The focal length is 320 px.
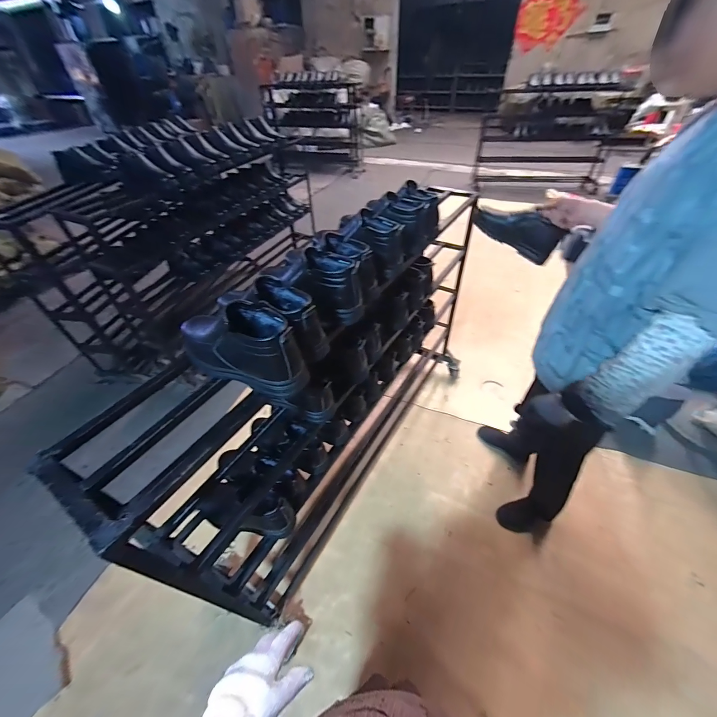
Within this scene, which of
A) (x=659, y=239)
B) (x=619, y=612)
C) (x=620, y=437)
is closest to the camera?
(x=659, y=239)

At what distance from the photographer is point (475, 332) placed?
2198 mm

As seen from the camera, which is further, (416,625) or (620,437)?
(620,437)

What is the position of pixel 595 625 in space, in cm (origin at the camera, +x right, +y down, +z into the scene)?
(76.4, 86.0, 102.8)

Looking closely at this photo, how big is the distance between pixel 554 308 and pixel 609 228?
274mm

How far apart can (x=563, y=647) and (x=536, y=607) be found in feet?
0.376

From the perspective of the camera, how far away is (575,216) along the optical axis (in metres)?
0.929

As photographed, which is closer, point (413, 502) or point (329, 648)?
point (329, 648)

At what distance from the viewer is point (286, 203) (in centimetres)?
206.9

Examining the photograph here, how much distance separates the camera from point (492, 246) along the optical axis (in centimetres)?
211.2

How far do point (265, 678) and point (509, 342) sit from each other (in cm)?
215.0

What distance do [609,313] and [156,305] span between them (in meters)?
1.913

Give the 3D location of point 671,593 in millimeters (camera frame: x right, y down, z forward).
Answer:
(1152, 867, 1178)

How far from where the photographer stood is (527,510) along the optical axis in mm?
1293

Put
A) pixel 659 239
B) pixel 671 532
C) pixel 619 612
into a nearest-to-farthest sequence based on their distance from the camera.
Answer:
pixel 659 239 → pixel 619 612 → pixel 671 532

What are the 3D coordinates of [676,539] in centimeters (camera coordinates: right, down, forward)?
(123.3, 70.1, 123.9)

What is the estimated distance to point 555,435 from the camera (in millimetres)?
1172

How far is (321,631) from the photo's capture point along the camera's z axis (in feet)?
3.663

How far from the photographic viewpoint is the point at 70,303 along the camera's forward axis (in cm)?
138.9

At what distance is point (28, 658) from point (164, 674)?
17.65 inches

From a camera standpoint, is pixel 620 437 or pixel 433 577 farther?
pixel 620 437

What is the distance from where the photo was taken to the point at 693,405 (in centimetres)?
156.8

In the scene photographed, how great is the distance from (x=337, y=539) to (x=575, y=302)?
3.937 feet
